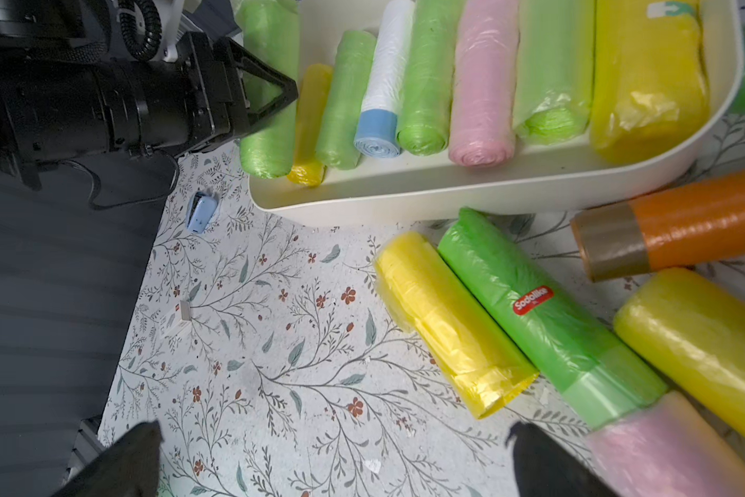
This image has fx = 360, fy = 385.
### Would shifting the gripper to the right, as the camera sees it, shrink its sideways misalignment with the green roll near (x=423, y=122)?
yes

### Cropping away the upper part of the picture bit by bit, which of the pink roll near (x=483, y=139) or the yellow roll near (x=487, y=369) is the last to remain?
the yellow roll

